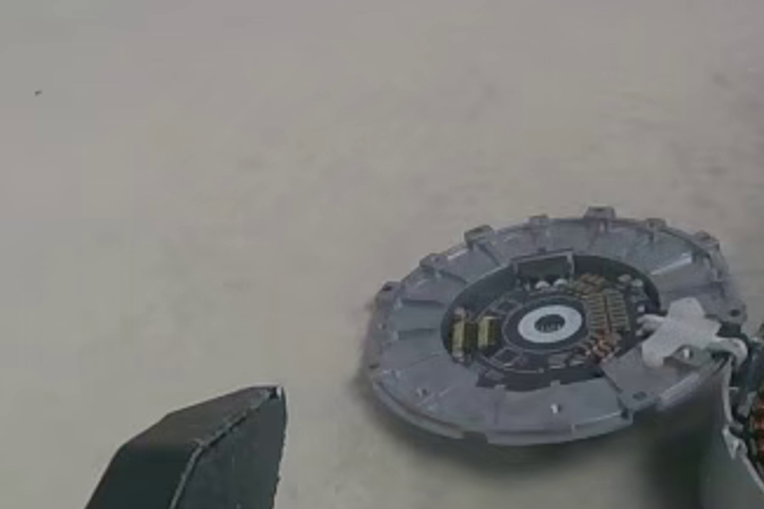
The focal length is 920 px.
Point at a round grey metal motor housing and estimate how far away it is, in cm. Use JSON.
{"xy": [507, 343], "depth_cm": 19.7}
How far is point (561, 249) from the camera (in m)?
0.220
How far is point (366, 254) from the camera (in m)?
0.244
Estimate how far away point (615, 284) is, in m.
0.209
